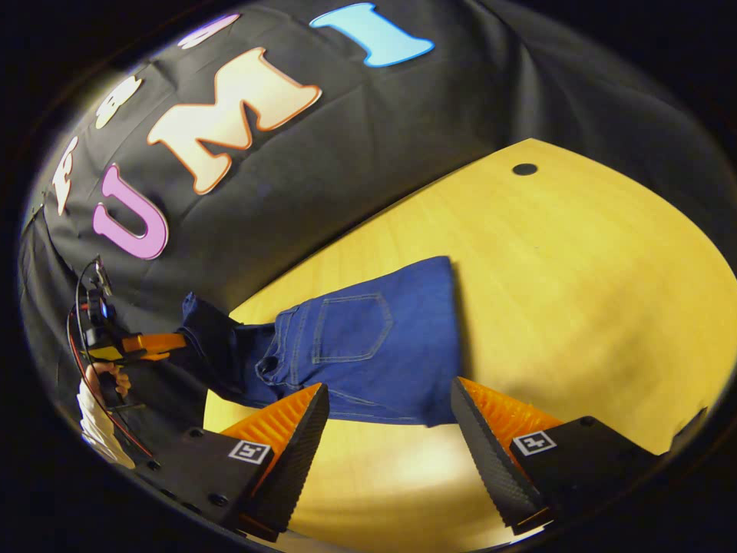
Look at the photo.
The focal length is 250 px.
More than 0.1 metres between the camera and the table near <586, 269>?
yes

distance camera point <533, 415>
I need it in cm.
about 8.0 centimetres

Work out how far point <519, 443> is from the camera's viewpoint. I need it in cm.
about 5.8 centimetres

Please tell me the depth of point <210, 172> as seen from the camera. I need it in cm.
about 38.0 centimetres

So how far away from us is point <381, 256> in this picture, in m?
about 0.434 metres

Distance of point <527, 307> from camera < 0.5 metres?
yes

